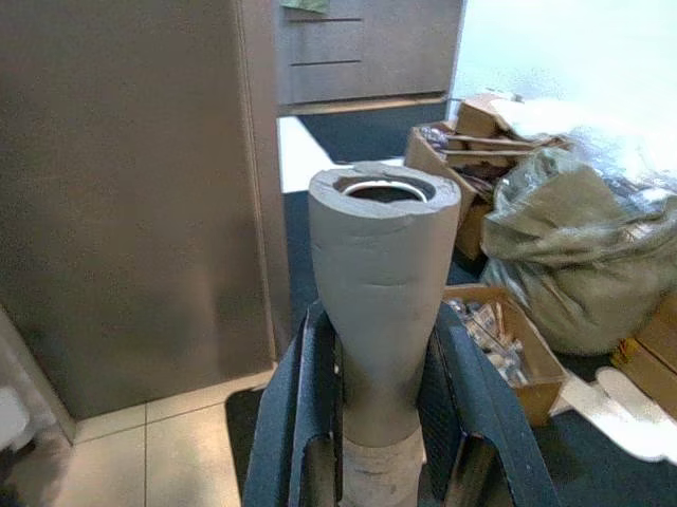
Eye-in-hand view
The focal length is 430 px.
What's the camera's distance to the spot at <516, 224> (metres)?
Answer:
approx. 1.07m
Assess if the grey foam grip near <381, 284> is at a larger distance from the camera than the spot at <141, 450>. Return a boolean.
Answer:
false
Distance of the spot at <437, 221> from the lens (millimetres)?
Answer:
approx. 67mm
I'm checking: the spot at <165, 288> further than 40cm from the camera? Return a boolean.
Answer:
true
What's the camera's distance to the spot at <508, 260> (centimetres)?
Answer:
approx. 110cm
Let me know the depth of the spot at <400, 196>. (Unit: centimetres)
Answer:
approx. 8cm
